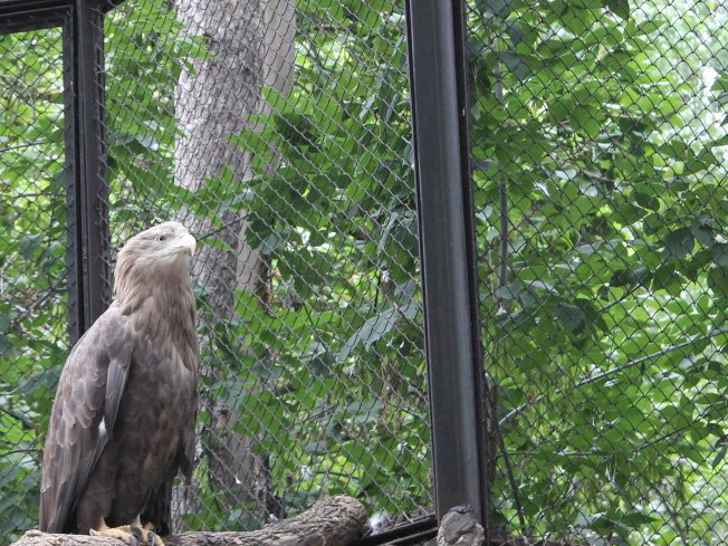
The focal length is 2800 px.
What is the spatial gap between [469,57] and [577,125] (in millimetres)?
647

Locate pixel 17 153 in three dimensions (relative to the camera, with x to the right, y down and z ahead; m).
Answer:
(-1.44, -0.49, 11.56)

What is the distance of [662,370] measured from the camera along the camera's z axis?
26.3ft

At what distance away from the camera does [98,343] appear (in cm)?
801

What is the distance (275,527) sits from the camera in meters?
6.87

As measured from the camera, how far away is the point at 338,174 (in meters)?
7.67

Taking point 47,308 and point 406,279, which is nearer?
point 406,279

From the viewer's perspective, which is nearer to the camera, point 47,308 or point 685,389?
point 685,389

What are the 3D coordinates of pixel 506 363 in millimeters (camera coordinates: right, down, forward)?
(359, 228, 7120)

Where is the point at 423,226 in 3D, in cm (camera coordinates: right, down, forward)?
(14, -11, 667)

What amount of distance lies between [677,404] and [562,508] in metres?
1.08

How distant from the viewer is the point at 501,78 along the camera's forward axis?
774cm

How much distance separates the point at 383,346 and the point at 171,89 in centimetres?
229

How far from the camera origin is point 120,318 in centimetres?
798

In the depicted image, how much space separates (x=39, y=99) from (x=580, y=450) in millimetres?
4684

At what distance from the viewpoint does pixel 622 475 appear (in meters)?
7.58

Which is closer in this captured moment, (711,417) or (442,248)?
(442,248)

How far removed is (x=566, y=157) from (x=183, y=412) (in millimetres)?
1333

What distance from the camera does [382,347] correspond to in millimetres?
7166

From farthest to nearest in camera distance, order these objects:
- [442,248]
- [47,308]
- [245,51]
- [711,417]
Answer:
[47,308] → [245,51] → [711,417] → [442,248]

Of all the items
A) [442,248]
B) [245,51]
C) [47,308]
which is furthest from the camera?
[47,308]

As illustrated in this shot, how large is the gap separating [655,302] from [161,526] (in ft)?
5.55

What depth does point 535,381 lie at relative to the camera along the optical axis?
7297 mm
